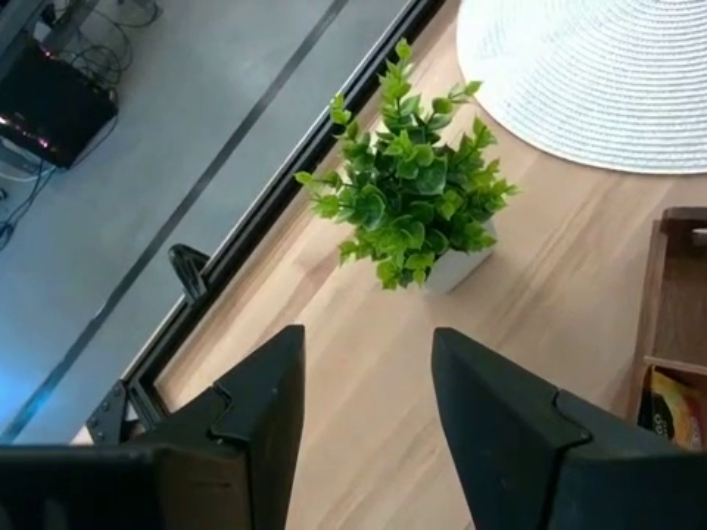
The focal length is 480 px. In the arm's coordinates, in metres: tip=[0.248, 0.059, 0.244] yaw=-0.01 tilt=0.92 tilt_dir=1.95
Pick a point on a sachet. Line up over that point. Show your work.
Sachet: at (672, 412)
Where the gripper would land: (523, 457)
Error right in the image: about 0.078 m
Error up in the image: about 0.009 m
Image right, in the arm's axes = (cos(yaw), sin(yaw)) = (cos(-0.01), sin(-0.01)) = (1.000, -0.010)
Image up, in the arm's axes = (-sin(yaw), cos(yaw)) = (0.010, 1.000)
Move = error right * image right + error up * image up = 0.078 * (1.000, -0.010) + 0.009 * (0.010, 1.000) = (0.078, 0.008) m
Goal = tip + move = (0.248, 0.059) + (0.078, 0.008) = (0.326, 0.067) m
Distance to move = sqrt(0.078^2 + 0.008^2) = 0.078 m
Already lined up (within 0.02 m)? 0.078 >= 0.02, so no
